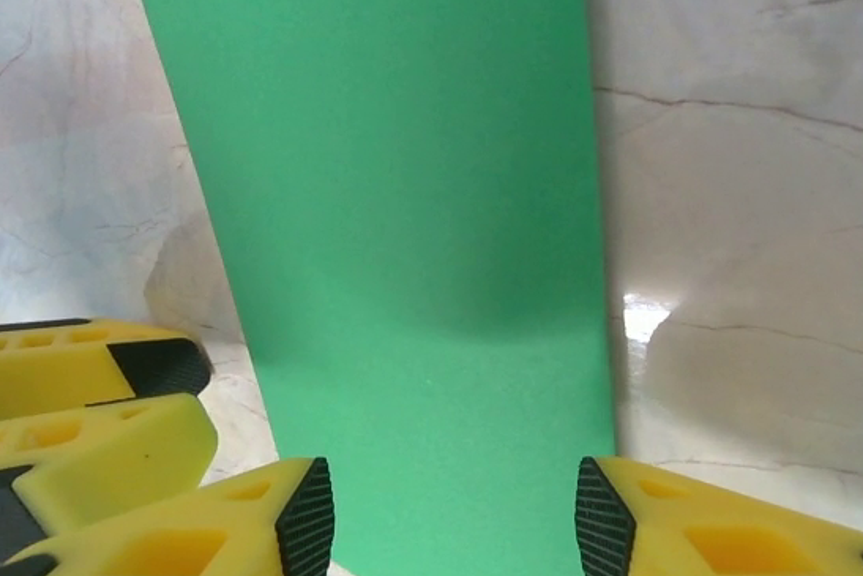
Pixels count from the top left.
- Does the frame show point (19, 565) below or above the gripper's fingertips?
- below
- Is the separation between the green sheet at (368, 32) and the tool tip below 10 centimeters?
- yep
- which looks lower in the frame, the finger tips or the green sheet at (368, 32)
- the finger tips
